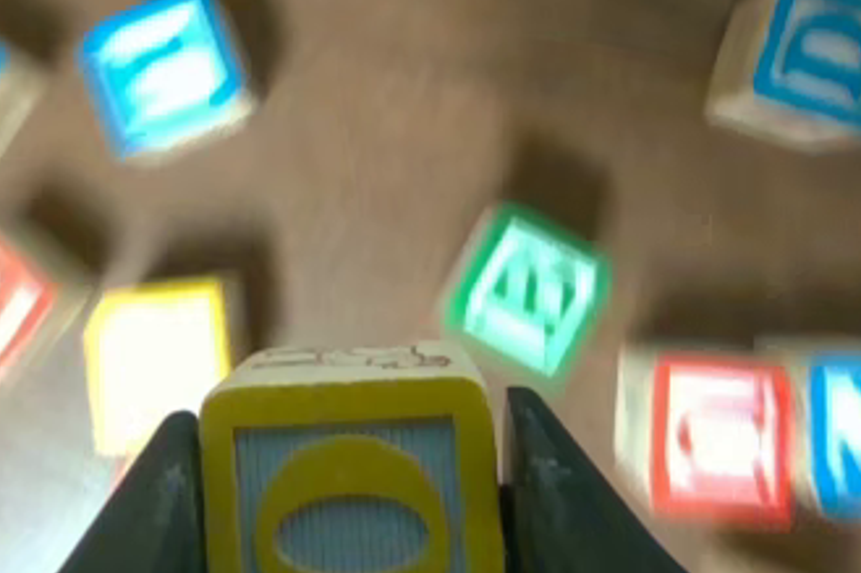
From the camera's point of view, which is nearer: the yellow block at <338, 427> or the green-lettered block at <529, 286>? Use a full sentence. Out of the yellow block at <338, 427> and the green-lettered block at <529, 286>, closest to the camera is the yellow block.
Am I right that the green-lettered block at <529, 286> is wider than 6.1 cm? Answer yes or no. No.
